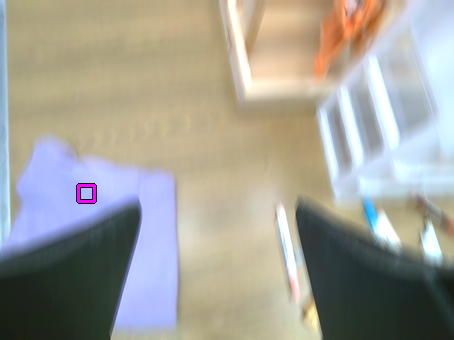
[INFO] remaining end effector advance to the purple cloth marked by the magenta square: 12 cm
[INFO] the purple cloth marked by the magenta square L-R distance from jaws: left 17 cm
